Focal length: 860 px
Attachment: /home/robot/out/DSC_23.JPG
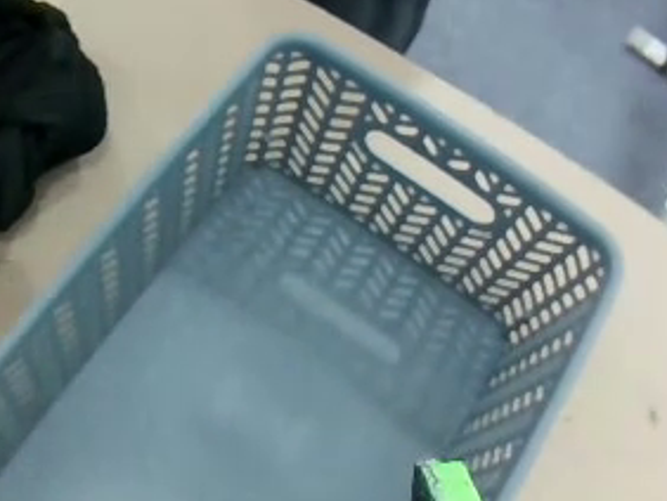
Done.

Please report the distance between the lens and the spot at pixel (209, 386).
Roughly 48.1 centimetres from the viewpoint.

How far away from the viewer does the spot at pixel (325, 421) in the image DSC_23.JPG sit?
It's about 48.9 centimetres away.

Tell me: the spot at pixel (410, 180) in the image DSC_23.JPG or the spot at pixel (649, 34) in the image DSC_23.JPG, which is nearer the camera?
The spot at pixel (410, 180) in the image DSC_23.JPG is nearer.

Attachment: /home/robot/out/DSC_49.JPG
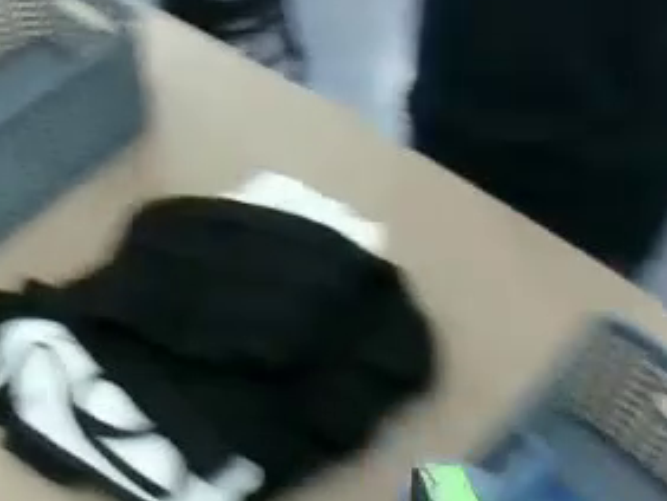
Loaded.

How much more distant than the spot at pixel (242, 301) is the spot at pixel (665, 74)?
Approximately 13.7 centimetres.

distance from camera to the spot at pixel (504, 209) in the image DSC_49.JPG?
75.3 centimetres or so.

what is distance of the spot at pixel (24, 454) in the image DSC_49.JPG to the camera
It's 58.1 centimetres away.

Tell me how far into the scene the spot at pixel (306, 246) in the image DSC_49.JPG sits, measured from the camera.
I'd say 58.2 centimetres.

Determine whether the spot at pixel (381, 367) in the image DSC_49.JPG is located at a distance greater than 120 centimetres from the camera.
no

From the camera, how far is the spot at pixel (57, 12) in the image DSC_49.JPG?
Roughly 83.1 centimetres.

